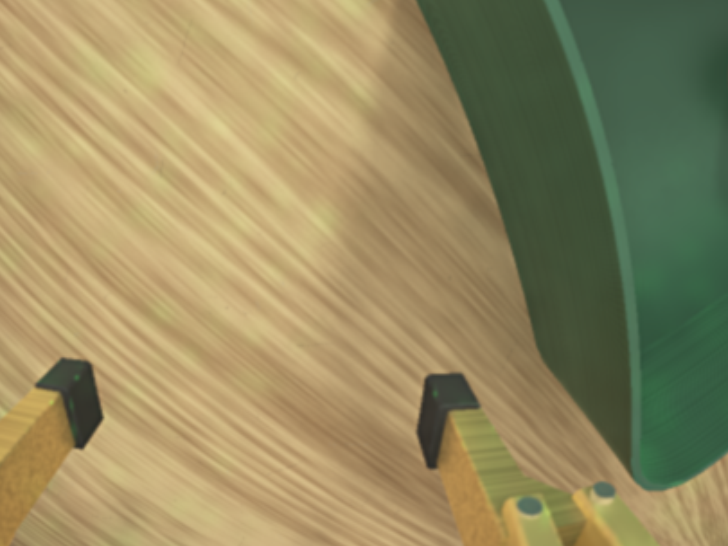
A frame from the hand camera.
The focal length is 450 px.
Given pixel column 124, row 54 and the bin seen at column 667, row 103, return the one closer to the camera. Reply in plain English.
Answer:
Looking at pixel column 124, row 54 and the bin seen at column 667, row 103, what sits nearer the lens is pixel column 124, row 54.
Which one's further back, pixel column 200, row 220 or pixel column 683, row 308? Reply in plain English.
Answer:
Looking at pixel column 200, row 220 and pixel column 683, row 308, the one further back is pixel column 683, row 308.
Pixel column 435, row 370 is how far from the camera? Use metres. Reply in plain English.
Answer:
From the lens, pixel column 435, row 370 is about 0.173 m away.
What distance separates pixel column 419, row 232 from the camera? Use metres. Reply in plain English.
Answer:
The camera sees pixel column 419, row 232 at a depth of 0.152 m.
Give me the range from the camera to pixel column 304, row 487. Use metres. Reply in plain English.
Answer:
The distance from the camera to pixel column 304, row 487 is 0.189 m.
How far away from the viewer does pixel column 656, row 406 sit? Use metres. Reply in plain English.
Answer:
The distance from the camera to pixel column 656, row 406 comes out to 0.149 m.
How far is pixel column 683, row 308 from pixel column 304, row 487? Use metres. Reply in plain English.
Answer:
Straight-line distance, pixel column 683, row 308 to pixel column 304, row 487: 0.193 m.
